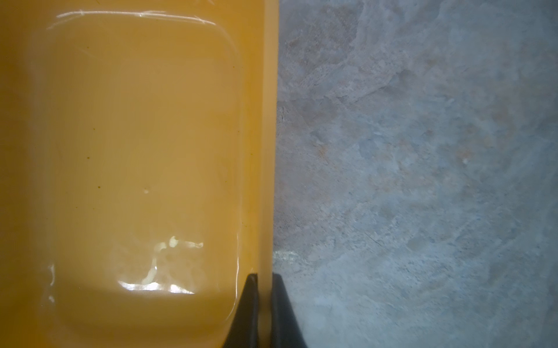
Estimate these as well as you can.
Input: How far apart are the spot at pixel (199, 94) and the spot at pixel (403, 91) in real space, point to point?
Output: 15.0 centimeters
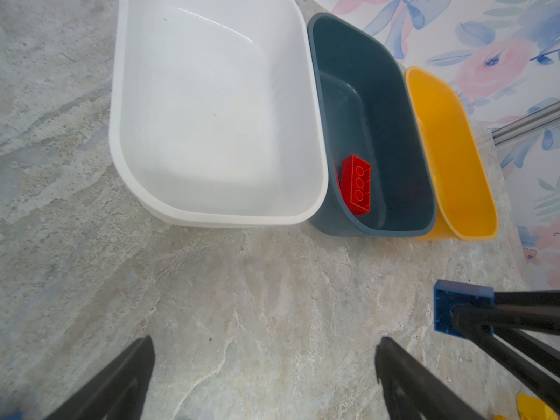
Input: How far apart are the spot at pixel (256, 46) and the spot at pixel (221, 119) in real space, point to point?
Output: 11.2 centimeters
